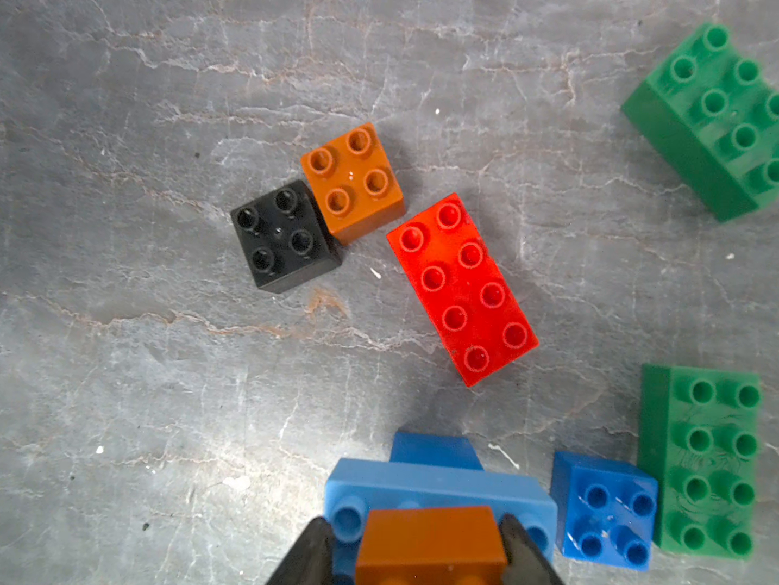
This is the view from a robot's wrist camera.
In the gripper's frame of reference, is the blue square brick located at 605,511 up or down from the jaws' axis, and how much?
The TCP, moving up or down in the gripper frame to center on the blue square brick located at 605,511, needs to go 0.030 m down.
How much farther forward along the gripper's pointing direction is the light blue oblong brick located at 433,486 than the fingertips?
The light blue oblong brick located at 433,486 is 0.012 m ahead.
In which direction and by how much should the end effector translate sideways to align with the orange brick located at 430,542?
0.003 m to the right, roughly.
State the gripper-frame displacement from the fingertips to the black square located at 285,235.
0.052 m to the left, 0.053 m up and 0.080 m forward, gripper frame.
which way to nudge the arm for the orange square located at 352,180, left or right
From what I can see, left.
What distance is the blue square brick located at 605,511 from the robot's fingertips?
Looks like 0.082 m.
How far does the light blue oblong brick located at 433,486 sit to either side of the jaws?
Roughly 0.005 m to the right for the light blue oblong brick located at 433,486.
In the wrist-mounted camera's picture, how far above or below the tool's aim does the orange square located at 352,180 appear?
0.071 m up in the wrist view.
